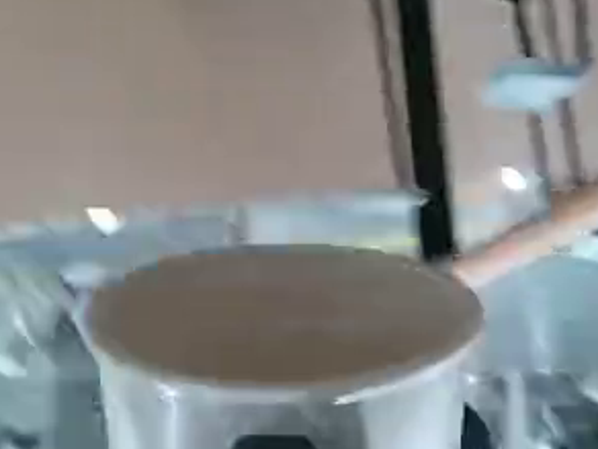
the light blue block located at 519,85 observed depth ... 20 centimetres
